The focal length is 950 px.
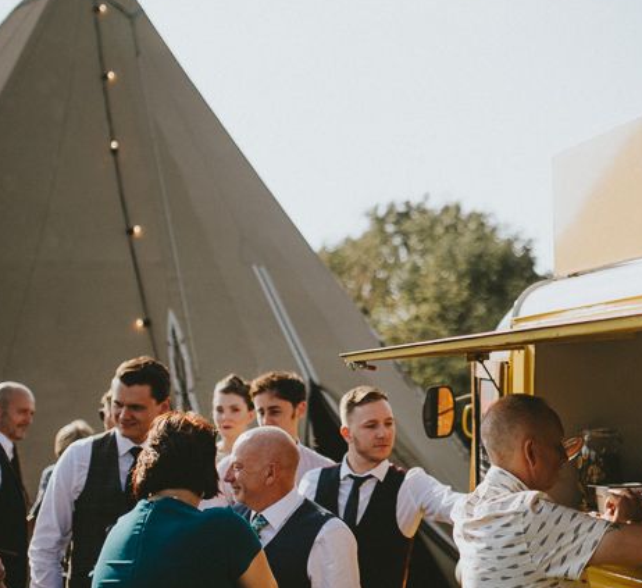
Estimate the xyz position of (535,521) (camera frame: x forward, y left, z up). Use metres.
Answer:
(2.42, -0.54, -0.57)

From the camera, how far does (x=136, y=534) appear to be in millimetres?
2383

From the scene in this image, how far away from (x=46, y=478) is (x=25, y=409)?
437 millimetres

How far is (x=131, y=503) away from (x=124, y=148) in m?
4.87

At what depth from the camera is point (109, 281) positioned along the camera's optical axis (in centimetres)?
777

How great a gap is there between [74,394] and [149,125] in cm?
244

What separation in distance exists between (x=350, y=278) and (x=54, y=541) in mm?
28209

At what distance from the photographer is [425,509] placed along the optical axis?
3898mm

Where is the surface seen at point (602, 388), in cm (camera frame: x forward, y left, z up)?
(372, -109, -37)

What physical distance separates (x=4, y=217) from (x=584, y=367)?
558 centimetres

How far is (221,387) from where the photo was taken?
5061 millimetres

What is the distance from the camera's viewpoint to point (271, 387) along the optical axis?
15.2 ft

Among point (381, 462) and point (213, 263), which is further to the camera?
point (213, 263)

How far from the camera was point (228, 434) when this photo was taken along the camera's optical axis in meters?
5.01

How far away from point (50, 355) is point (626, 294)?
5.33m

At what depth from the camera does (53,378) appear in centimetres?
743

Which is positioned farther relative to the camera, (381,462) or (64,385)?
(64,385)

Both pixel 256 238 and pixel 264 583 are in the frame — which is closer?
pixel 264 583

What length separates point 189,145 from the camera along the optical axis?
8.47 metres

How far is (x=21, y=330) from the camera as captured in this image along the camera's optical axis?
24.7ft

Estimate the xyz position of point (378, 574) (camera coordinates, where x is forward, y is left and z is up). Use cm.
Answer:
(379, -23, -110)

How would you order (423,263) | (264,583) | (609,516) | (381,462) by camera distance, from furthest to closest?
(423,263)
(381,462)
(609,516)
(264,583)

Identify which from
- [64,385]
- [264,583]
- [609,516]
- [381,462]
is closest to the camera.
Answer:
[264,583]
